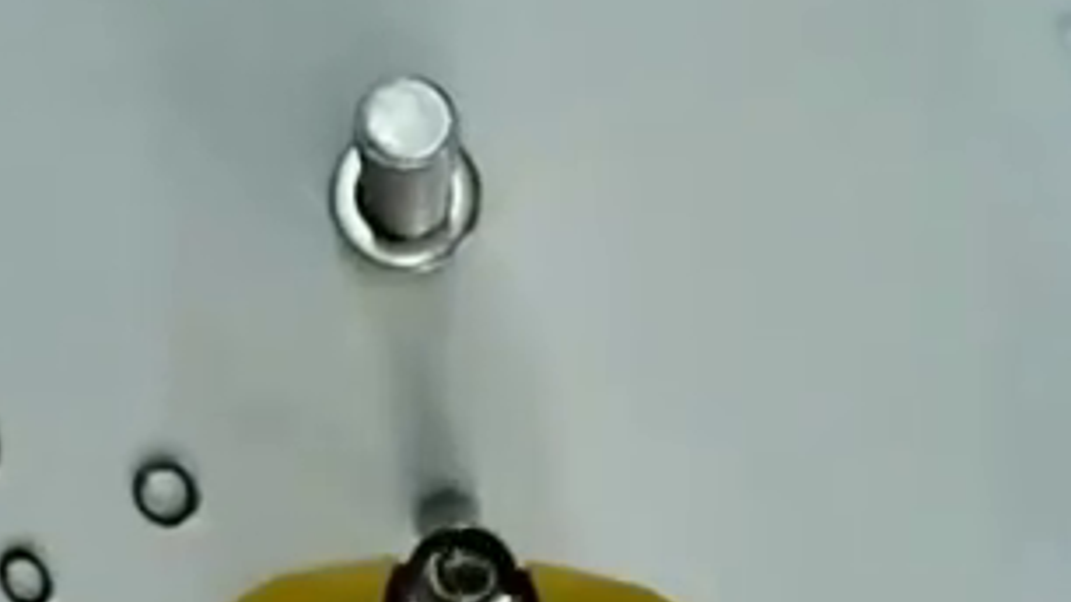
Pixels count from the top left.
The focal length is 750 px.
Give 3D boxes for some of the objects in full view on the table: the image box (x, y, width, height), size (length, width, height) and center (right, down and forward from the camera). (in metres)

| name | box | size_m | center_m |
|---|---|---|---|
| silver metal bolt | [332, 77, 148, 193] | [0.035, 0.026, 0.066] | [-0.030, -0.024, 0.156] |

